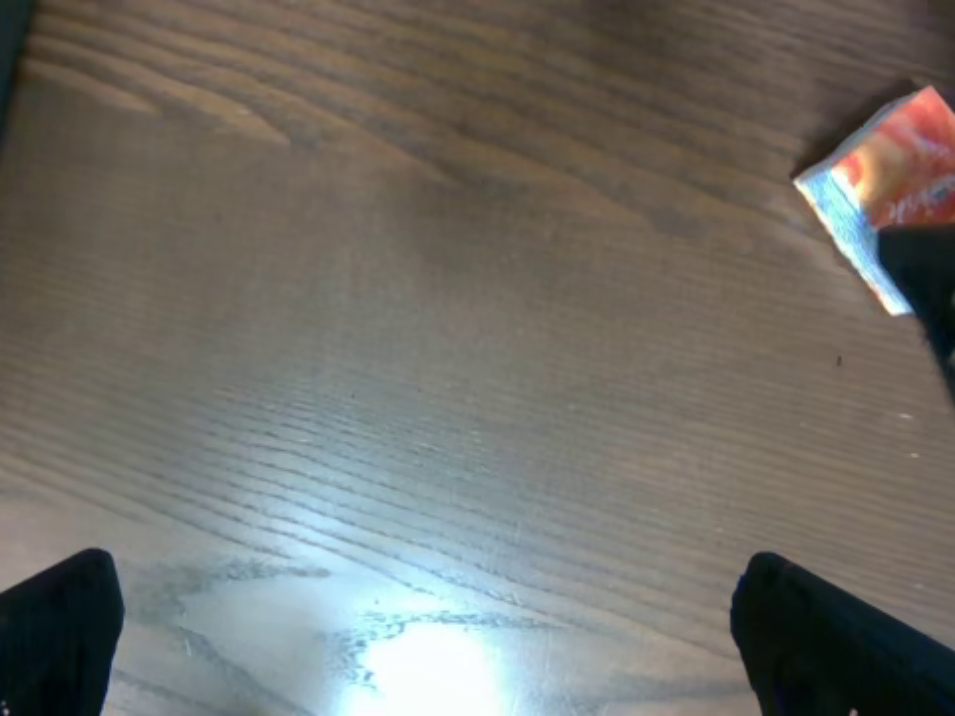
the small orange packet from fingertips, gripper axes: right: 19 centimetres, then up: 3 centimetres, then forward: 19 centimetres
